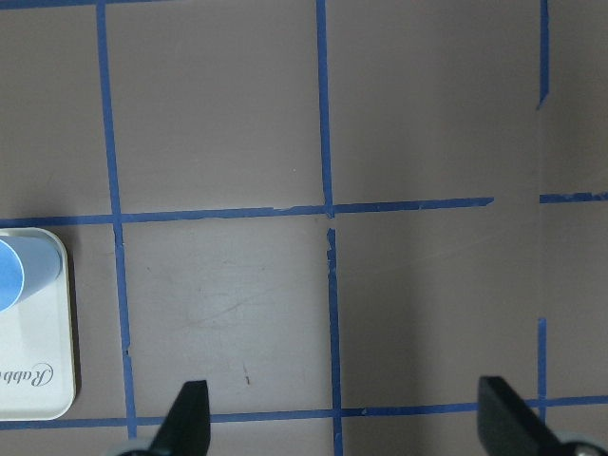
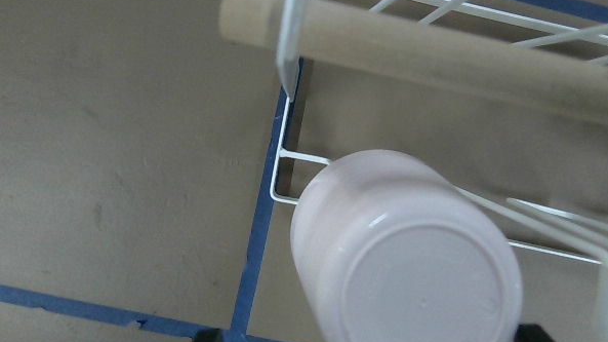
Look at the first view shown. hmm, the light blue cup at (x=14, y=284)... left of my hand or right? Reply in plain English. Confirmed: left.
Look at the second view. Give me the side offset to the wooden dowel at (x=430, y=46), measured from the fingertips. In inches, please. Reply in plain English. 0.4 in to the right, roughly.
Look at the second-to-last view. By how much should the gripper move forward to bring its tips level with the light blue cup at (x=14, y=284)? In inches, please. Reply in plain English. 10.6 in forward.
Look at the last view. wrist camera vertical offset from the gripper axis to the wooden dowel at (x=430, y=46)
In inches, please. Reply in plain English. Around 3.5 in up, I think.
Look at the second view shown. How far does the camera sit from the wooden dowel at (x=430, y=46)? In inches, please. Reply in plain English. Approximately 4.1 in.
